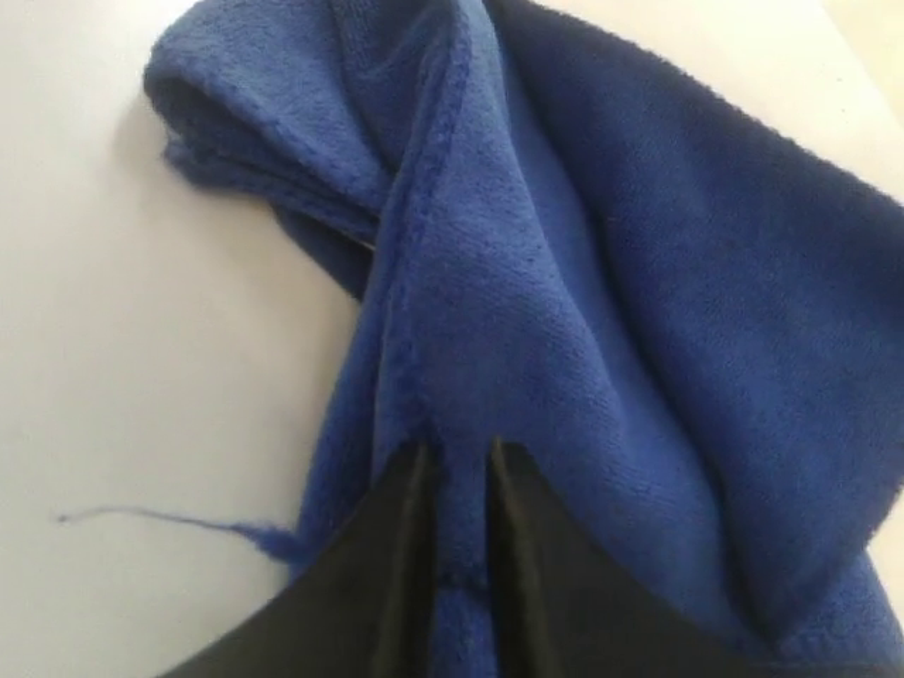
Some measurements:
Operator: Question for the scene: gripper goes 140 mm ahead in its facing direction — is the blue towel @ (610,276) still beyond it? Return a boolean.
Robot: False
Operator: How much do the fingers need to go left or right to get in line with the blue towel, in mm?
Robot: Right by 41 mm
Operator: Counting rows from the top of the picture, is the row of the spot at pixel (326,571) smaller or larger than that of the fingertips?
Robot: Larger
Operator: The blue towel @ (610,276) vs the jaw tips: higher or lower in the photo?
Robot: Higher
